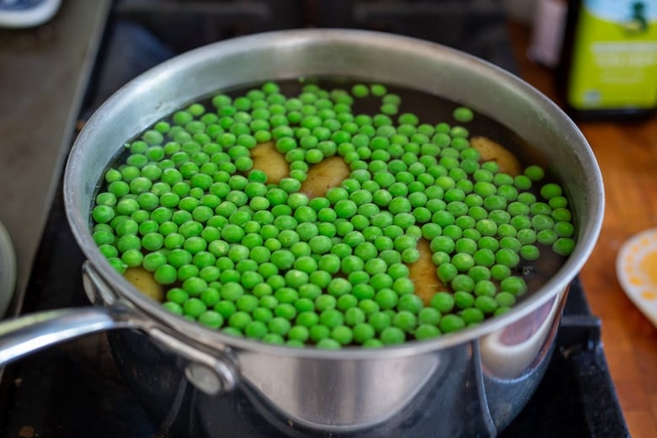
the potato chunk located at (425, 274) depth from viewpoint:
49.4 cm
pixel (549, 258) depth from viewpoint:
49.9 cm
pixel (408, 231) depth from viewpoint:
51.1 cm
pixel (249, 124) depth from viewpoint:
58.0 cm
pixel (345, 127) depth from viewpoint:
57.4 cm
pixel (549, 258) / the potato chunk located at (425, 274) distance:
5.4 cm
